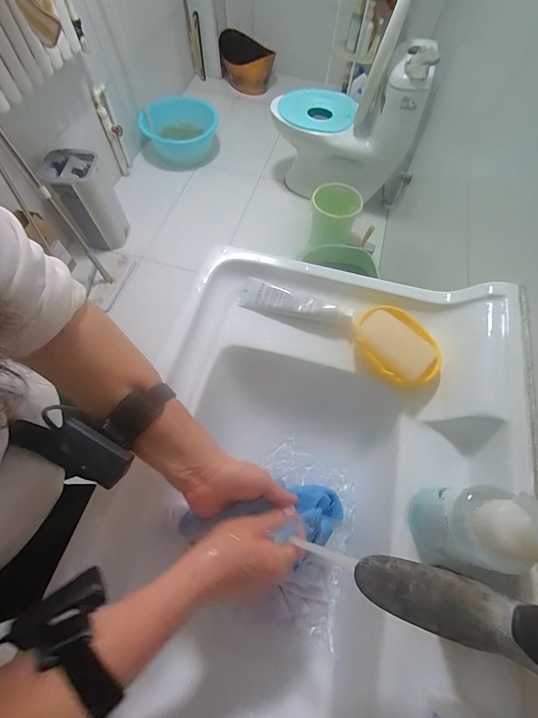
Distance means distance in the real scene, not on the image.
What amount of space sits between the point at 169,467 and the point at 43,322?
0.585 ft

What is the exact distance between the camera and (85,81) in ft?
5.01

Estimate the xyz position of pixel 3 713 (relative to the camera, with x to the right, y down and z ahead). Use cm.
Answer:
(-16.7, 22.2, 19.7)

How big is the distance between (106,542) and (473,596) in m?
0.42

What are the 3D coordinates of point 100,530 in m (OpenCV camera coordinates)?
(-0.230, 0.233, 0.426)

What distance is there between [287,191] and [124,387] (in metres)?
1.86

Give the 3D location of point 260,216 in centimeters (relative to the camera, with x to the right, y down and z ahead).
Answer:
(-5.5, -97.2, 213.9)

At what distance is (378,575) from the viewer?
24.2 centimetres

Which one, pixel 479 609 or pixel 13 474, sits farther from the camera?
pixel 13 474

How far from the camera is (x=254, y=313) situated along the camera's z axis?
51.2 centimetres

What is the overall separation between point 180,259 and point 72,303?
2.48 metres

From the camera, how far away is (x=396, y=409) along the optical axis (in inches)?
17.65

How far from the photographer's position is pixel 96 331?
30.0 cm

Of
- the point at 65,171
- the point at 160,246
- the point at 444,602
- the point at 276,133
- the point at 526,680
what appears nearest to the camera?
the point at 444,602

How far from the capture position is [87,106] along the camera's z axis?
5.192 ft

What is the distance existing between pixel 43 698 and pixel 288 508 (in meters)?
0.24

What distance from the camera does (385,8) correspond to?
1.33 m

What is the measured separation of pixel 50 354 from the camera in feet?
0.95

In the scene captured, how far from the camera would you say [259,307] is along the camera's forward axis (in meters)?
0.51

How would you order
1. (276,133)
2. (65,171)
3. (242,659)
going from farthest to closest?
(276,133)
(65,171)
(242,659)

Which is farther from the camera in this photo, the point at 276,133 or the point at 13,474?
the point at 276,133

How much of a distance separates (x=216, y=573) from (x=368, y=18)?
2.16 metres

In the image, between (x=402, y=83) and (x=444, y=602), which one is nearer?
(x=444, y=602)
